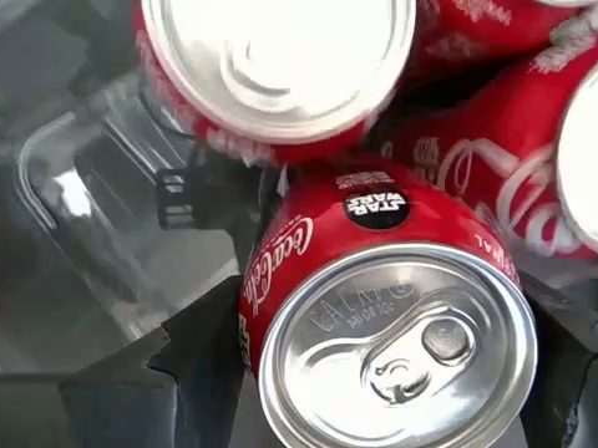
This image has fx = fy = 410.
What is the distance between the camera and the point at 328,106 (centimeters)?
I'd estimate 8.7 centimeters.
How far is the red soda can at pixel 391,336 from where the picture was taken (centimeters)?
6.9 centimeters or so.
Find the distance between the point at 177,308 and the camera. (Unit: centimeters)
Roughly 22.0 centimeters.
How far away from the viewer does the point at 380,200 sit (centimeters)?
Estimated at 7.6 centimeters.
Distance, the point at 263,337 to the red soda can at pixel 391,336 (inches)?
Looks like 0.9 inches.
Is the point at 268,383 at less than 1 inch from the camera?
No
